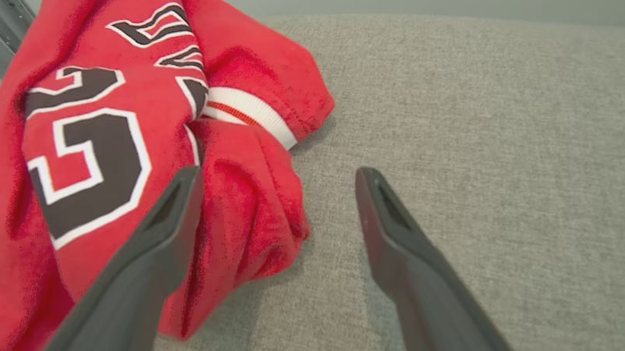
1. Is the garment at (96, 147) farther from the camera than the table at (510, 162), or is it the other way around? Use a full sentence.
Between the table at (510, 162) and the garment at (96, 147), the one that lies farther from the camera is the table.
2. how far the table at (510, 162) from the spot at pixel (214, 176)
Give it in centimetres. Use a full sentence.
As the crow flies, the table at (510, 162) to the spot at pixel (214, 176) is 12.2cm.
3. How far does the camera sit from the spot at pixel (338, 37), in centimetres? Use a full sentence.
From the viewpoint of this photo, the spot at pixel (338, 37) is 23.1cm away.
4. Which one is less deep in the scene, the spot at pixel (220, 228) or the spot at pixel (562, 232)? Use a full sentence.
Of the spot at pixel (220, 228) and the spot at pixel (562, 232), the lower depth value goes to the spot at pixel (220, 228).
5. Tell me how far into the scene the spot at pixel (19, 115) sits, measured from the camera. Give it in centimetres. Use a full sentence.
The spot at pixel (19, 115) appears at a camera distance of 12.7cm.
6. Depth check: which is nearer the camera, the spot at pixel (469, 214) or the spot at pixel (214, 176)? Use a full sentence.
Between the spot at pixel (469, 214) and the spot at pixel (214, 176), the one more in the foreground is the spot at pixel (214, 176).
